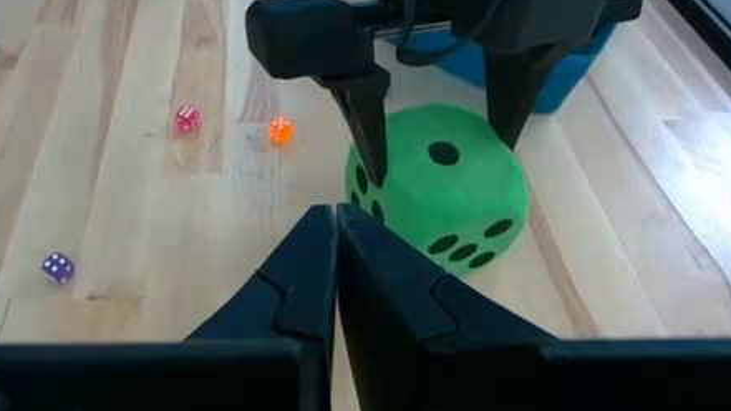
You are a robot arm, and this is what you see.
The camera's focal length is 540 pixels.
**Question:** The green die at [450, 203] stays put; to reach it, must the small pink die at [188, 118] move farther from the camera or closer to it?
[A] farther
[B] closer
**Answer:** B

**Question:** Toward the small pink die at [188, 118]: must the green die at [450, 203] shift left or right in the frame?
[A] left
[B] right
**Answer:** A

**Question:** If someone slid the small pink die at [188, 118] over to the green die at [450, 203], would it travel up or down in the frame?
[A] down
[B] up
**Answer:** A

